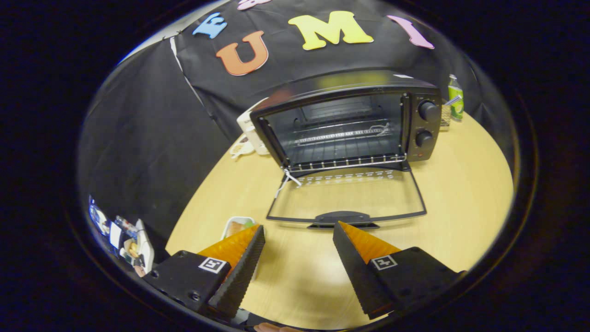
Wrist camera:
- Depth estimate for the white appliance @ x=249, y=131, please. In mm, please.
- In this image, the depth of the white appliance @ x=249, y=131 is roughly 393 mm.
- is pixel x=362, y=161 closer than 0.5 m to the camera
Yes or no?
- Yes
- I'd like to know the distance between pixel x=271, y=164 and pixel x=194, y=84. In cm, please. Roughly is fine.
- The vector from pixel x=271, y=164 to pixel x=194, y=84 has a length of 87 cm.
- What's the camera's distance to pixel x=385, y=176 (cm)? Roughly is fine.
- The z-distance from the camera to pixel x=385, y=176 is 26 cm.
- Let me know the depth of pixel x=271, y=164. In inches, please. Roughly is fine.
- Pixel x=271, y=164 sits 17 in from the camera.
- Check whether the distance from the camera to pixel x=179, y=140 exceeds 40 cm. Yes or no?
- Yes
